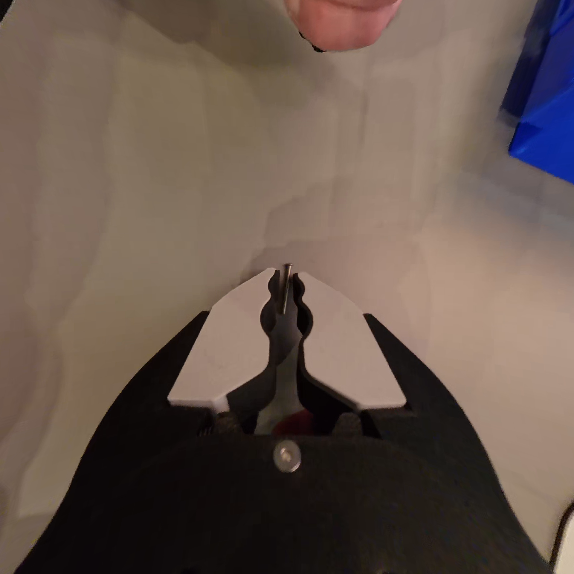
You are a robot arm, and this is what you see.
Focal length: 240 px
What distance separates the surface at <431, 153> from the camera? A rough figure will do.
around 6 in
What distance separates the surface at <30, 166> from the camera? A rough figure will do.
around 6 in
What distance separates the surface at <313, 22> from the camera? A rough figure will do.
around 4 in
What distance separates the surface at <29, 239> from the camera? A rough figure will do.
around 6 in
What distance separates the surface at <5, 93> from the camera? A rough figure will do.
around 6 in
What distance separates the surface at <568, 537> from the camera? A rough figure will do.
around 6 in
